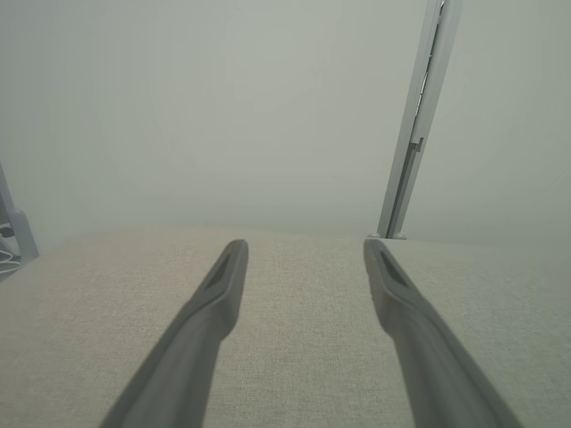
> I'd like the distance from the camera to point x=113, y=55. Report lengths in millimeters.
Estimated at 534 millimeters.
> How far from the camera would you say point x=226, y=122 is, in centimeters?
That's 56.3 centimeters.
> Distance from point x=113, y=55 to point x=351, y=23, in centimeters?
I get 42.8 centimeters.
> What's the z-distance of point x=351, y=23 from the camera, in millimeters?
Depth: 485 millimeters.
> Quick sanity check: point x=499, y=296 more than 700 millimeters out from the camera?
no
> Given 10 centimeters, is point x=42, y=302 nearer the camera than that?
no
